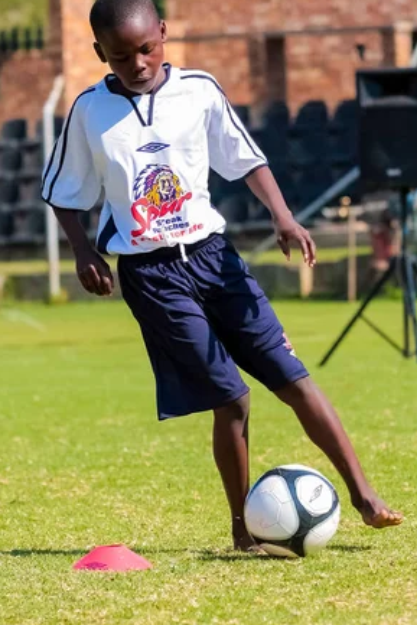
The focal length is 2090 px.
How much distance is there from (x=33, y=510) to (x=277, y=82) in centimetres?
2822

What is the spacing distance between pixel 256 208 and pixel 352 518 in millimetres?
22160

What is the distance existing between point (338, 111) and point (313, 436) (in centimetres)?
2465

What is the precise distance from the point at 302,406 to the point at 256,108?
90.2ft

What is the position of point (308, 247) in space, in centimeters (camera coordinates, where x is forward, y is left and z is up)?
(708, -34, 22)

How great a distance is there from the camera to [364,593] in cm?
635

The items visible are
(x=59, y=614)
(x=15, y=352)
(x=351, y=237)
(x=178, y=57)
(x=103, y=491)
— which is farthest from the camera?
(x=178, y=57)

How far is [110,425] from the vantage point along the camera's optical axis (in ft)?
41.7

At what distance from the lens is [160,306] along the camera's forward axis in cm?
711

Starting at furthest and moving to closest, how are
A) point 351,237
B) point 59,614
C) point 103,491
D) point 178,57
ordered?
point 178,57, point 351,237, point 103,491, point 59,614

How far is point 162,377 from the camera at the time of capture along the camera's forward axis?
285 inches

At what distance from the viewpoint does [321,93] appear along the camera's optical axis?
4052cm

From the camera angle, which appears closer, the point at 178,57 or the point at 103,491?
the point at 103,491

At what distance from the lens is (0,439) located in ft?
39.4

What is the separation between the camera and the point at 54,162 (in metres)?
7.24

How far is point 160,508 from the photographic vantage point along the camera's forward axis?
8.79 meters

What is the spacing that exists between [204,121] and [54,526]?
6.77 feet

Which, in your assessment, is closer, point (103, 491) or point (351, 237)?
point (103, 491)

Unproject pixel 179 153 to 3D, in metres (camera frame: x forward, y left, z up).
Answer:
(7.06, 0.10, 0.54)

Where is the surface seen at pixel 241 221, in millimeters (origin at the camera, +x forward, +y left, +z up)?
(30208, -479, 1313)

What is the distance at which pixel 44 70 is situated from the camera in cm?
3470

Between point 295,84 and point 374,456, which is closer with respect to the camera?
point 374,456

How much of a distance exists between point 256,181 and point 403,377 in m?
8.14
